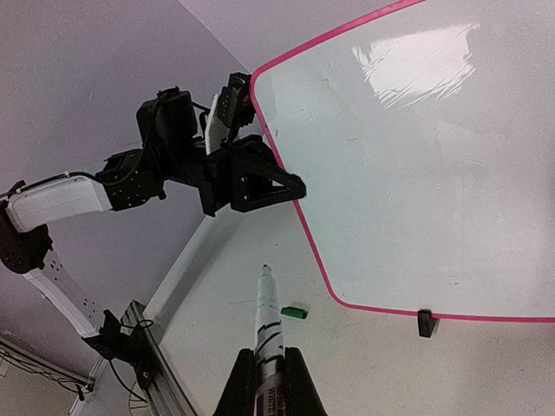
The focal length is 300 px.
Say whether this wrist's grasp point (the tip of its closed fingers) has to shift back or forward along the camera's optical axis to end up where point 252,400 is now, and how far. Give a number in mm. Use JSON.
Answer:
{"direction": "back", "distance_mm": 22}

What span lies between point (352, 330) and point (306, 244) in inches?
7.11

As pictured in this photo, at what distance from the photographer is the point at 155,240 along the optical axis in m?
0.772

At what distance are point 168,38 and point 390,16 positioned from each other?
0.759 m

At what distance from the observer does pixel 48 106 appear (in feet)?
1.847

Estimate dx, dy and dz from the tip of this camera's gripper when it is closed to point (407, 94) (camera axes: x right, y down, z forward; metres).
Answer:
(0.090, -0.129, 0.084)

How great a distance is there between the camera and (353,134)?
223mm

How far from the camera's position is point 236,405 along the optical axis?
6.3cm

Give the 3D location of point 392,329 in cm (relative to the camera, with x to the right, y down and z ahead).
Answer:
(14.1, 14.0, 30.8)

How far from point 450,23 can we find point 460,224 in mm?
148

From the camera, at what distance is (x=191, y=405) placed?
0.429 m

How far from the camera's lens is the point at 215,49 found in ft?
2.618

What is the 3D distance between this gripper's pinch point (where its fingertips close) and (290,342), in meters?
0.329

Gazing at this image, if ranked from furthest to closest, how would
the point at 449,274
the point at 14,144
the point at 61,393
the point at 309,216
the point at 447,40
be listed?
the point at 61,393
the point at 14,144
the point at 309,216
the point at 449,274
the point at 447,40

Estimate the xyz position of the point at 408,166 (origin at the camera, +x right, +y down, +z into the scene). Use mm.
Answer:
(105, -32, 209)

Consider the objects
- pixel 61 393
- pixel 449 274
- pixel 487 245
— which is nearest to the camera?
pixel 487 245

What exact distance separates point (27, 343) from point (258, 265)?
70.4 cm

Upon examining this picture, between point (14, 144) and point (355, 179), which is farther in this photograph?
point (14, 144)

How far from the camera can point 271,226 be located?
0.591 metres

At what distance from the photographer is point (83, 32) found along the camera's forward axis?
57.5cm

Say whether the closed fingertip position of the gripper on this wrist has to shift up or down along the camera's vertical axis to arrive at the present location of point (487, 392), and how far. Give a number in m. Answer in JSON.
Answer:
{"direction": "down", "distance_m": 0.123}

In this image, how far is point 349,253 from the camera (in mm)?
298

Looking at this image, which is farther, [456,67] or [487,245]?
[487,245]

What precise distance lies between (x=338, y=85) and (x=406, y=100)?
52 mm

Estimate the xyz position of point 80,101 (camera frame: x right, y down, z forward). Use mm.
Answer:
(-477, -269, 611)

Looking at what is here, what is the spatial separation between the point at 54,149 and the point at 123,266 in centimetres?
35.7

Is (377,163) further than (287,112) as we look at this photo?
No
